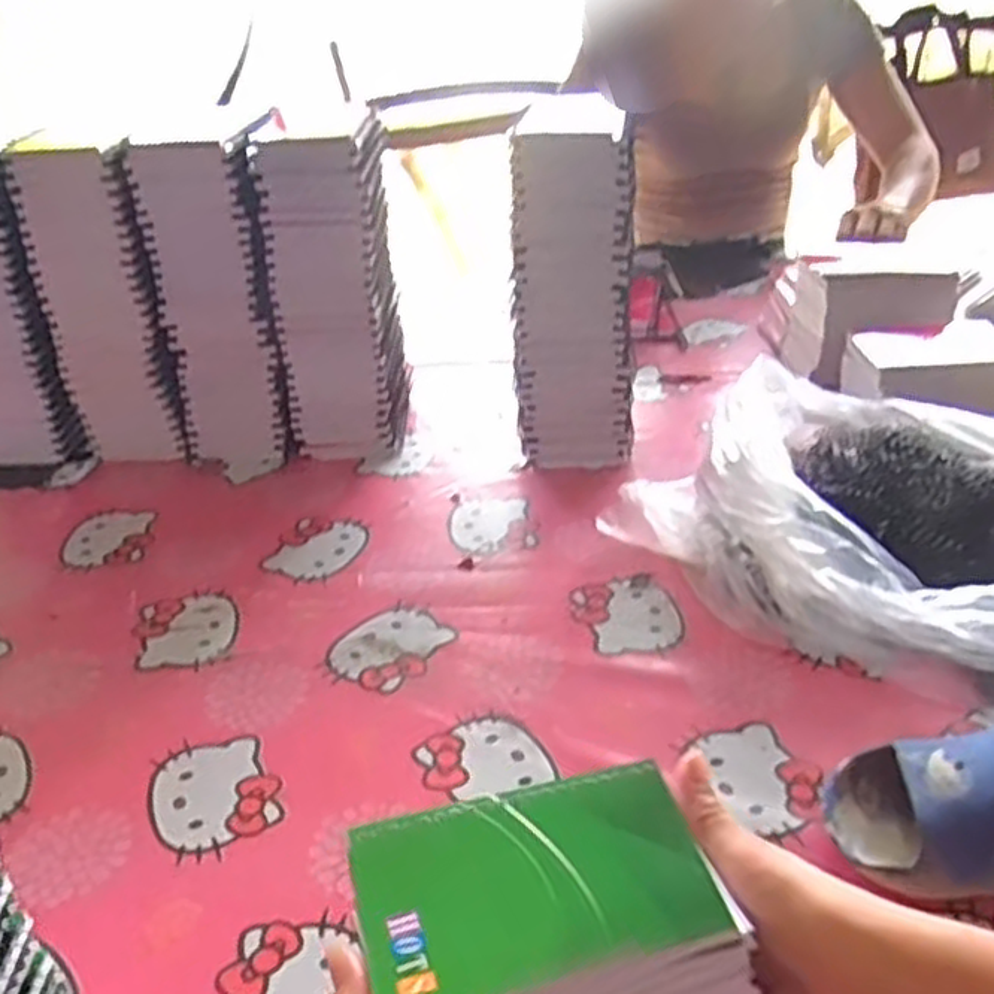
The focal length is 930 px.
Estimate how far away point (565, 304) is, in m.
0.756
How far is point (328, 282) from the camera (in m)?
0.789
